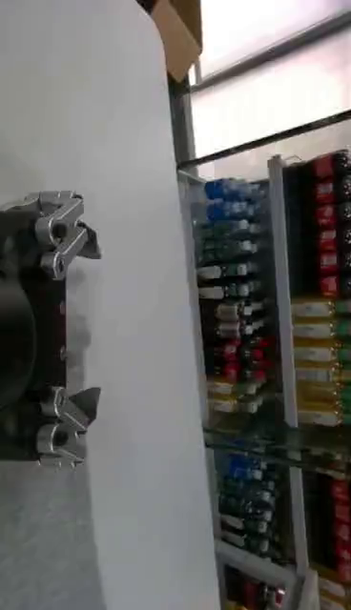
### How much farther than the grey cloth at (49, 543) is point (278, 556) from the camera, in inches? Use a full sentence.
The depth gap between the grey cloth at (49, 543) and the farther point (278, 556) is 42 in.

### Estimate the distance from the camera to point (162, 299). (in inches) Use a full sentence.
Seen from the camera, point (162, 299) lies at a depth of 12 in.

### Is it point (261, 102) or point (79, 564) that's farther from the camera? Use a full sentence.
When point (261, 102) and point (79, 564) are compared by camera distance, the farther is point (261, 102).

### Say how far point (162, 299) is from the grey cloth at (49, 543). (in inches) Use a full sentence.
A string stretched from point (162, 299) to the grey cloth at (49, 543) would measure 8 in.

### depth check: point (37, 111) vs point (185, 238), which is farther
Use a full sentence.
Of point (37, 111) and point (185, 238), the one farther from the camera is point (185, 238).

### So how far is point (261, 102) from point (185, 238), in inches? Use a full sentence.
The segment joining point (261, 102) and point (185, 238) has a length of 39 in.

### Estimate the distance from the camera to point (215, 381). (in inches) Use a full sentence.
The depth at point (215, 381) is 47 in.

